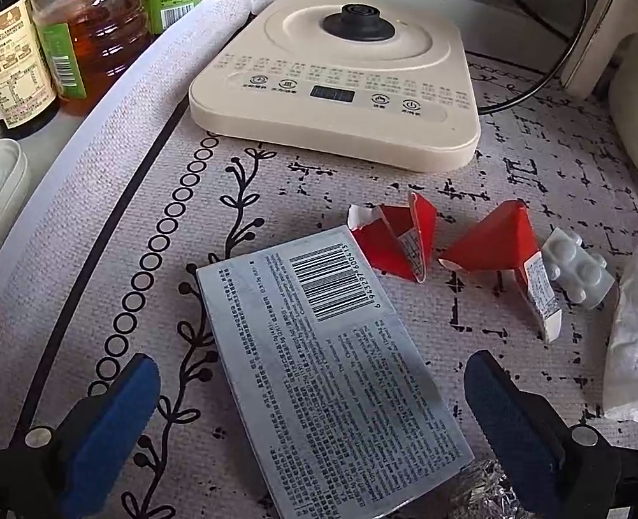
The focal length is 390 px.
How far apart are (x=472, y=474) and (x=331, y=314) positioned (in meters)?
0.075

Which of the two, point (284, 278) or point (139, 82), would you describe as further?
point (139, 82)

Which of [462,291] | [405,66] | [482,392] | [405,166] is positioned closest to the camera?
[482,392]

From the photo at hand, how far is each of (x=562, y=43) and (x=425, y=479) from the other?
0.406m

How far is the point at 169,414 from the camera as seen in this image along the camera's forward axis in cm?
13.3

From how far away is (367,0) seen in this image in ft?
1.009

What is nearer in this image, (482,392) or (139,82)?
(482,392)

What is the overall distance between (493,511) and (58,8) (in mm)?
326

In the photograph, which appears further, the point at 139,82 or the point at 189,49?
the point at 189,49

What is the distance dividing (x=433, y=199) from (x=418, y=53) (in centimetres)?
12.5

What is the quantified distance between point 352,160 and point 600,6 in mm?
247

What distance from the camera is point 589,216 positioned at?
0.207 metres

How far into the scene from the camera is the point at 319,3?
11.68 inches

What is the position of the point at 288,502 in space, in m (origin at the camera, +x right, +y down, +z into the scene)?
(-0.009, 0.072, 0.100)

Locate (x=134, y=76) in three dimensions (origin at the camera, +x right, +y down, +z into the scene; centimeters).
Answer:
(-11.4, -11.3, 20.5)

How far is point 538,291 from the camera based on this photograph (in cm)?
14.9

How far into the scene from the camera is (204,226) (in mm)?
185

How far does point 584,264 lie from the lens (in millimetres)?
158

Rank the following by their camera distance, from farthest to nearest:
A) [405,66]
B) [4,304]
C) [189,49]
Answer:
1. [189,49]
2. [405,66]
3. [4,304]

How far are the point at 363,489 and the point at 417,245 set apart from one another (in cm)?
10.6

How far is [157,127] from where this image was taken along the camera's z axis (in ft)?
0.730

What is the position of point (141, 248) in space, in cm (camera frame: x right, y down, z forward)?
(-8.5, -0.5, 17.4)

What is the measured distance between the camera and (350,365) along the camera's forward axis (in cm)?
12.6
